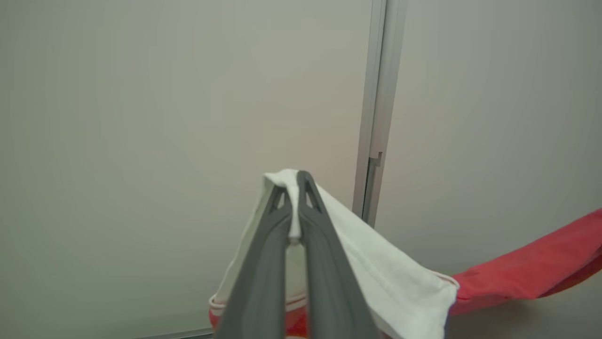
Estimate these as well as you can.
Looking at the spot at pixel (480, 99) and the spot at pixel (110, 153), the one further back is the spot at pixel (480, 99).
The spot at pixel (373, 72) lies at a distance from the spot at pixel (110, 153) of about 0.49 meters.
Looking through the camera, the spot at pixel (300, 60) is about 0.41 meters away.
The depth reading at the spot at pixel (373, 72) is 0.44 meters.
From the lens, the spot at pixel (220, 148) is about 0.42 meters away.
